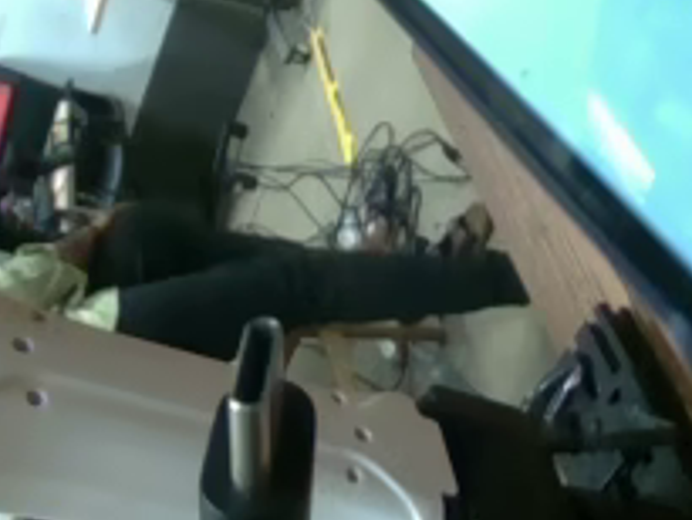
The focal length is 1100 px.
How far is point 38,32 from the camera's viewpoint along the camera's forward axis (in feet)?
11.002

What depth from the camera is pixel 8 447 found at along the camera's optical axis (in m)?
0.316

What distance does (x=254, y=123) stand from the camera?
135.61 inches

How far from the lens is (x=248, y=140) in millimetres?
3451

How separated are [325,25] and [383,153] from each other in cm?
70.9

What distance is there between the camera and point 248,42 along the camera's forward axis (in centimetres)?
339.8

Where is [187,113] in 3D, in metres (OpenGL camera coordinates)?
(-0.498, 0.456, -3.415)

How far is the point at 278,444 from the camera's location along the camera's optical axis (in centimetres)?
8.2

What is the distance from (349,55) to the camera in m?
2.991

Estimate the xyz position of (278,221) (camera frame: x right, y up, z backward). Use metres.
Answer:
(-0.197, 0.110, -3.144)

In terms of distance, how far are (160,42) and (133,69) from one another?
0.121 metres

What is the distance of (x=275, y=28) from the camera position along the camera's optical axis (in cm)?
340.3

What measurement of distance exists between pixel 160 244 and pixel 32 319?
1843 mm

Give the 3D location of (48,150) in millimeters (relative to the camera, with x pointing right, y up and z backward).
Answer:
(-835, 307, -3046)

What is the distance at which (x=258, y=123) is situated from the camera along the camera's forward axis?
344.5cm
